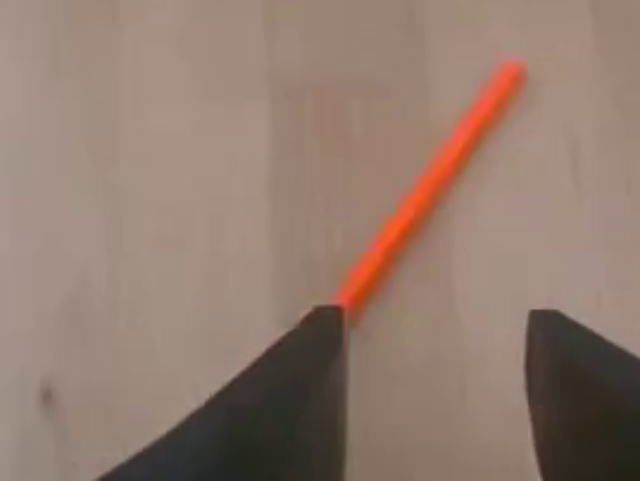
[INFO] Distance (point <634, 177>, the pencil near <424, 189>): 56 mm
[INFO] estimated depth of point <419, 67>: 221 mm
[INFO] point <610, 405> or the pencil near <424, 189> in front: Point <610, 405>
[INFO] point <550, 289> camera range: 196 mm
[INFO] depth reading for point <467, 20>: 222 mm
